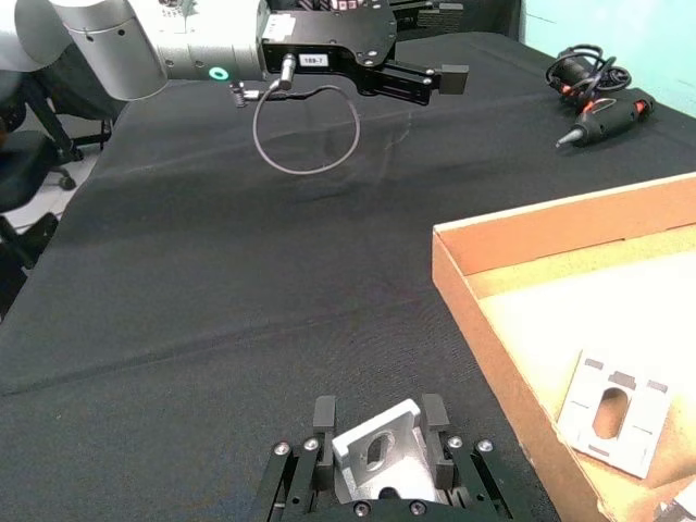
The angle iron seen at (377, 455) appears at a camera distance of 6.0 in.
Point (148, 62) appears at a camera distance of 13.0 in.
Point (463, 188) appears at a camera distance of 13.9 in.
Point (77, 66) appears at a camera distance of 73.6 in.
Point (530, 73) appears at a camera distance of 21.5 in.
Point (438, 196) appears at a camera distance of 13.6 in.
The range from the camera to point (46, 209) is 76.9 in.
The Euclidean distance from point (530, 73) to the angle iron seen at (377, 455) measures 21.6 in.
